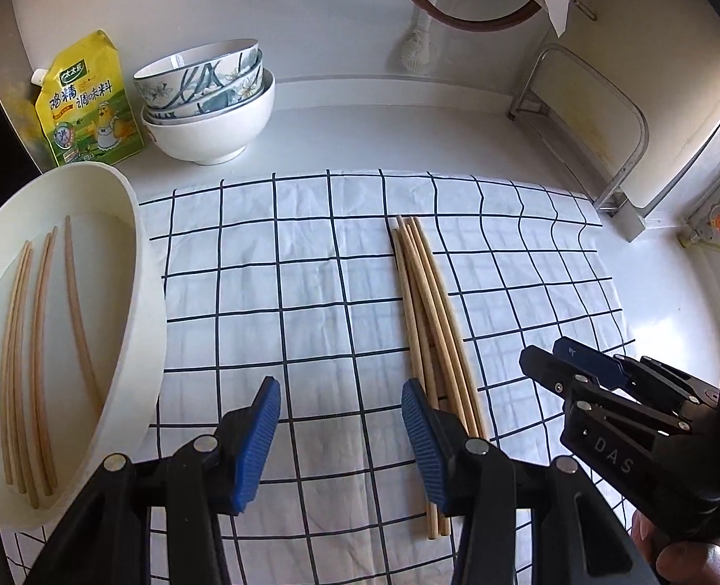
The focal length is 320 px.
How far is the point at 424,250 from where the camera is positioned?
0.26 m

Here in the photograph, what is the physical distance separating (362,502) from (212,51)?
1.347 feet

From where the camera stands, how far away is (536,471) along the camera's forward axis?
0.07 meters

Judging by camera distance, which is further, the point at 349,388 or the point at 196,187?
the point at 196,187

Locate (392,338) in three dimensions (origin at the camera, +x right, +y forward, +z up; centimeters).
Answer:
(2.3, 22.3, -3.2)

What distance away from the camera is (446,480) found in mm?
68

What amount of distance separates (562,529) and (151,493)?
9.9 centimetres

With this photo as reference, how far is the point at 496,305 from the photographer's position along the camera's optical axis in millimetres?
249

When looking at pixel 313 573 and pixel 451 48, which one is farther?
pixel 451 48

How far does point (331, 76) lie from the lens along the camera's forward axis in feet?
1.08

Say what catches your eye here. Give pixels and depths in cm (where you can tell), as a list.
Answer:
- yellow seasoning pouch [84,99]
- white oval plastic tub [146,290]: 14.0 cm

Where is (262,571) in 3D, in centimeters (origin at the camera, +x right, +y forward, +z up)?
(-5.9, 13.4, -17.7)

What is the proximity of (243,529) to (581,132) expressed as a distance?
0.55 meters

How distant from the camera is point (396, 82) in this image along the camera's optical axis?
35.1cm

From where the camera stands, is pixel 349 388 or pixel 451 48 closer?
pixel 349 388

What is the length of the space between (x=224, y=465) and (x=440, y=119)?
0.45 meters

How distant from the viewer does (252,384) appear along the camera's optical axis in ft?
0.64

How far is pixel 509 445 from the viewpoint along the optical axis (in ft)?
0.64
